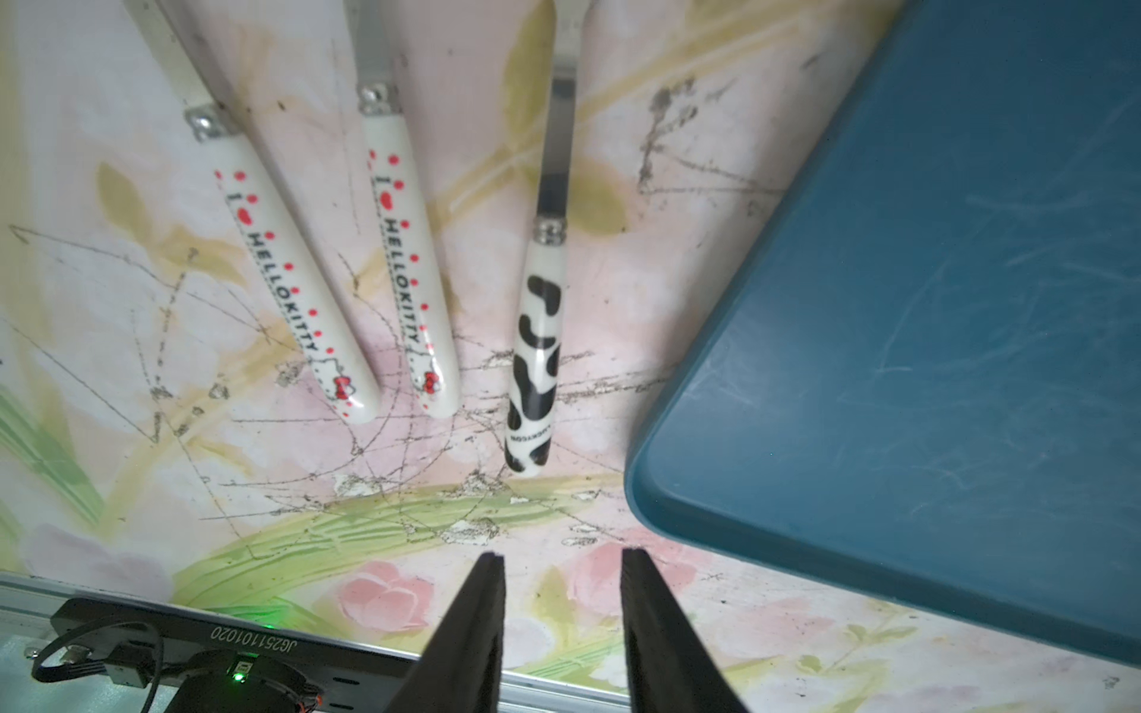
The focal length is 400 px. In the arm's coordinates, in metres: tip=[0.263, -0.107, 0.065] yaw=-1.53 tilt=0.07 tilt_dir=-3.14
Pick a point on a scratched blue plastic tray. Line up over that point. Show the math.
Scratched blue plastic tray: pixel (889, 437)
Going straight down, the gripper lands at: (565, 416)
Gap right in the image ≈ 0.106 m
Gap up in the image ≈ 0.001 m
Image right, in the arm's axes = (cos(yaw), sin(yaw)) = (cos(-1.53), sin(-1.53)) = (0.041, -0.999)
Image up, in the arm's axes = (-sin(yaw), cos(yaw)) = (0.999, 0.041)
Move = gap right × image right + gap up × image up = 0.106 × (0.041, -0.999) + 0.001 × (0.999, 0.041) = (0.005, -0.106) m
New position = tip + move = (0.263, -0.107) + (0.005, -0.106) = (0.268, -0.213) m
Length of the move = √(0.005² + (-0.106)²) = 0.106 m
Lined up already (within 0.02 m)? 0.106 ≥ 0.02, so no
